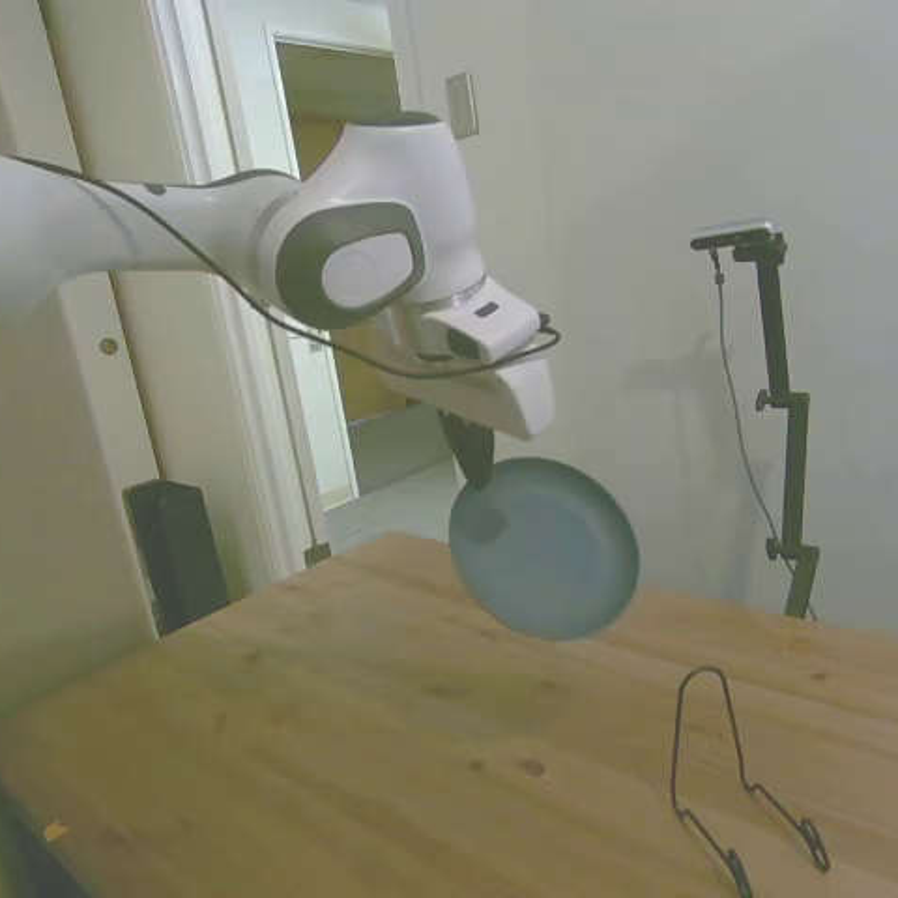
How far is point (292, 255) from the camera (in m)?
0.484
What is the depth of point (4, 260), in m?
0.386
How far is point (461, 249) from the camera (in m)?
0.562
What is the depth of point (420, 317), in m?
0.579
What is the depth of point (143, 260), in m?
0.531
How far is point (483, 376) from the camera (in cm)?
60.7
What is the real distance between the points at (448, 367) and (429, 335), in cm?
5.6
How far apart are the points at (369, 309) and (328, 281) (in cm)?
3.6
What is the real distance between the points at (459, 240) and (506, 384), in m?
0.115
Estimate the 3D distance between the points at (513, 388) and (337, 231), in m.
0.177
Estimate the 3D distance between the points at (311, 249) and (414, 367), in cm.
20.0
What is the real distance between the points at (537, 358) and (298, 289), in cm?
19.5
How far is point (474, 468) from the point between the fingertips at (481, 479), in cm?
2.7
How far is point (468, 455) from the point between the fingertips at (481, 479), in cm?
4.1
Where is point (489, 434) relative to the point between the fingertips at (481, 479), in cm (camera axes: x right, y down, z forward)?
0.8, -4.4, -4.3
